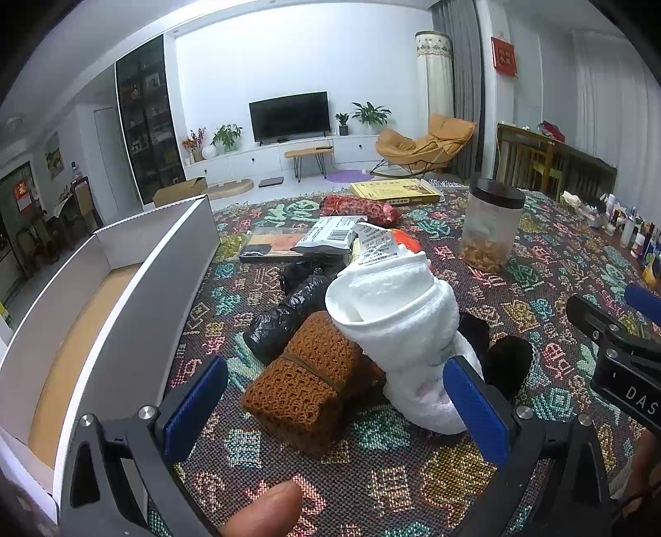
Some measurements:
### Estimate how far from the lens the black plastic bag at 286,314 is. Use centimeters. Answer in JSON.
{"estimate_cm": 24.6}

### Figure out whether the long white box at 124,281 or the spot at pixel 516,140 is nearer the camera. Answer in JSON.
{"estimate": "long white box at 124,281"}

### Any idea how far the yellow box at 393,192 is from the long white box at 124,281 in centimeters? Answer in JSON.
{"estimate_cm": 59.9}

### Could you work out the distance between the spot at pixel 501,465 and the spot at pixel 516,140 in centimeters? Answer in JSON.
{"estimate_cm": 264.7}

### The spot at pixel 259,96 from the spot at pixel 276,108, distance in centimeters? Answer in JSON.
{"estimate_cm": 25.9}

